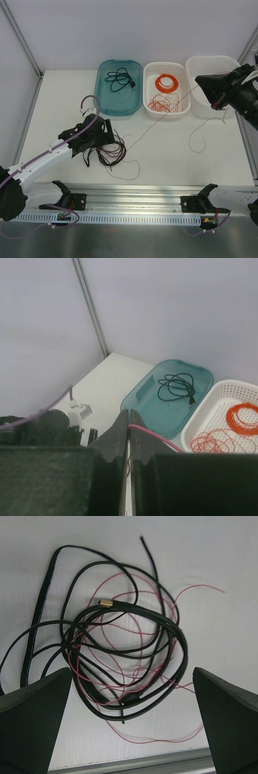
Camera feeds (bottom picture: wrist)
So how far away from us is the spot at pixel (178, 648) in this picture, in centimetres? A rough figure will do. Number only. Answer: 27
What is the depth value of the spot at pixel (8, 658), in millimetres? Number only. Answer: 218
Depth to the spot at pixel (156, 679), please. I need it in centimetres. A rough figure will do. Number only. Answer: 26
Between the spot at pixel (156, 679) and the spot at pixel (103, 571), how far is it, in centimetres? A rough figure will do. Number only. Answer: 14
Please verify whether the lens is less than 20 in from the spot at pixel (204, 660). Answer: yes
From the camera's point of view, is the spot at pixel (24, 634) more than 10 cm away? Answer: yes
